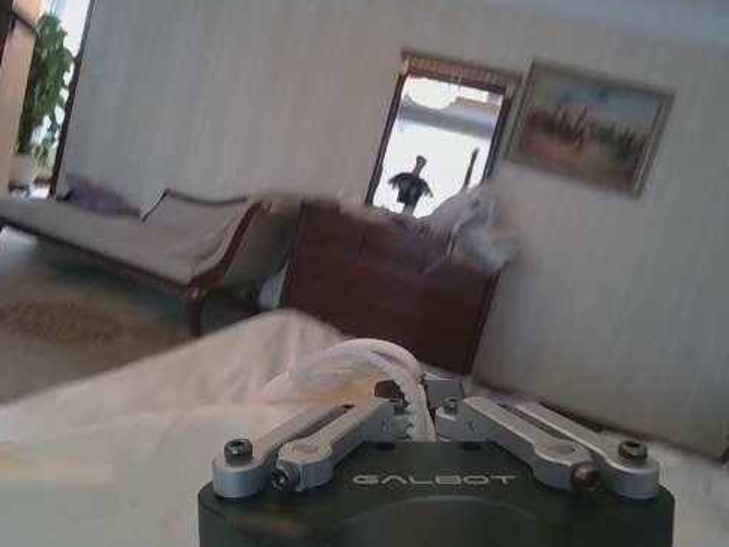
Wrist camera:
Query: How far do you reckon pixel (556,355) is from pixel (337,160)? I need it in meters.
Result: 1.79 metres
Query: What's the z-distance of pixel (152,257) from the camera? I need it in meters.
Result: 3.29 metres
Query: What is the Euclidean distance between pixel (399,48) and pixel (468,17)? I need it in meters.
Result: 0.45 metres
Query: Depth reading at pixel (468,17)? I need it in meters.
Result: 3.42 metres
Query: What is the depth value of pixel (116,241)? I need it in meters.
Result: 3.36 metres
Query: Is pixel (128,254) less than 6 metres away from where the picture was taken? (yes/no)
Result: yes
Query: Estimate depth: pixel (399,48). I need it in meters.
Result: 3.55 metres
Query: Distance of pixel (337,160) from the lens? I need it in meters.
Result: 3.73 metres
